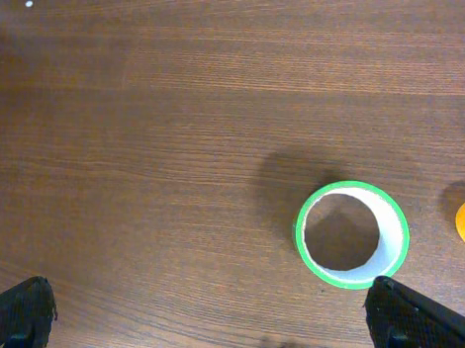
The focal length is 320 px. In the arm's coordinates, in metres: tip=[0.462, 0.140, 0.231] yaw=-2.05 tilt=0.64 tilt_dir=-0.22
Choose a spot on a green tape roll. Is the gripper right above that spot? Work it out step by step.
Green tape roll: at (384, 263)
Going straight down, the gripper lands at: (257, 248)
Gap right in the image ≈ 0.108 m
Gap up in the image ≈ -0.008 m
Image right, in the arm's axes = (cos(yaw), sin(yaw)) = (cos(-2.05), sin(-2.05)) = (-0.461, -0.887)
Image up, in the arm's axes = (-sin(yaw), cos(yaw)) = (0.887, -0.461)
Move = gap right · image right + gap up · image up = 0.108 · (-0.461, -0.887) + (-0.008) · (0.887, -0.461) = (-0.057, -0.092) m
Target = tip + move = (0.462, 0.140) + (-0.057, -0.092) = (0.405, 0.048) m
Length of the move = √((-0.057)² + (-0.092)²) = 0.108 m
Lined up (within 0.02 m)? 0.108 ≥ 0.02, so no
